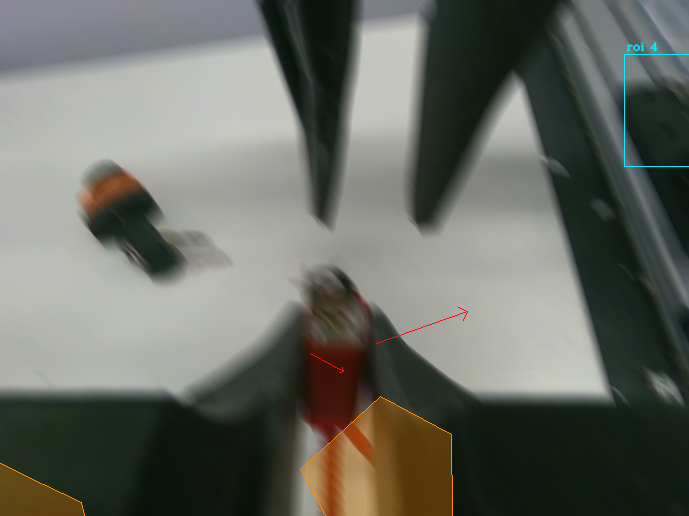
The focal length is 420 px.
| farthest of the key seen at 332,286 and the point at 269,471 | the key seen at 332,286 |
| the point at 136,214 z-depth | 29.1 centimetres |
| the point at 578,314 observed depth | 20.7 centimetres |
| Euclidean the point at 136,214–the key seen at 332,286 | 22.1 centimetres |
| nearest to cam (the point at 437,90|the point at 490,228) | the point at 437,90 |
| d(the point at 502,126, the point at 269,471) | 29.1 centimetres |
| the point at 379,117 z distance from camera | 32.6 centimetres |
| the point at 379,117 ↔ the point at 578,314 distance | 20.4 centimetres |
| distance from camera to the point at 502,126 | 29.7 centimetres |
